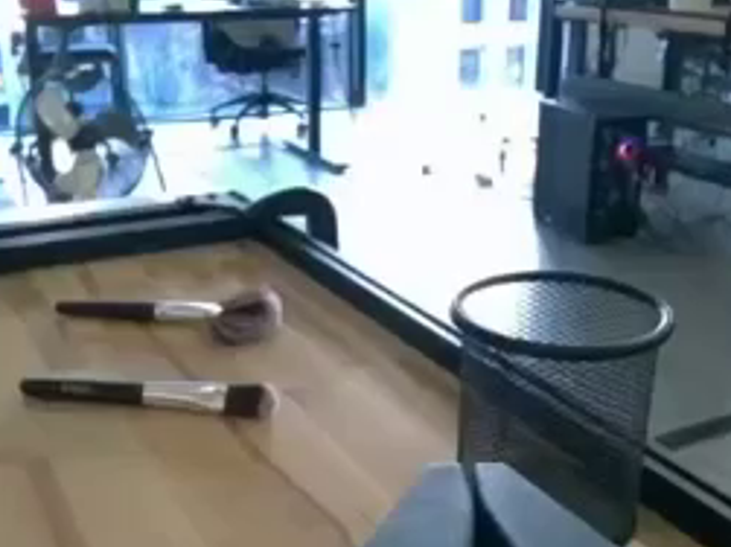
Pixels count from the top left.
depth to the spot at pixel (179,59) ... 4865 millimetres.
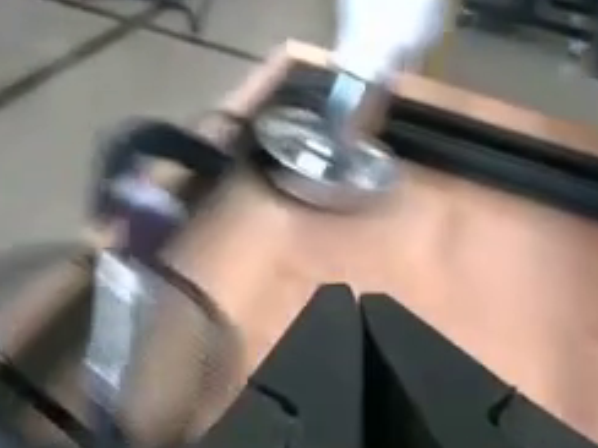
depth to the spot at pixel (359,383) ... 78 millimetres.
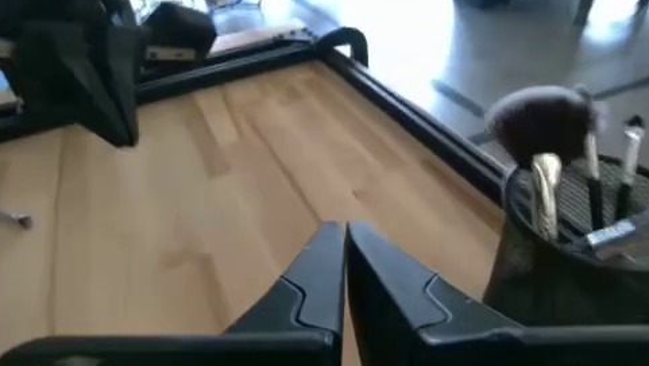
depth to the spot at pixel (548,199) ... 241 millimetres.
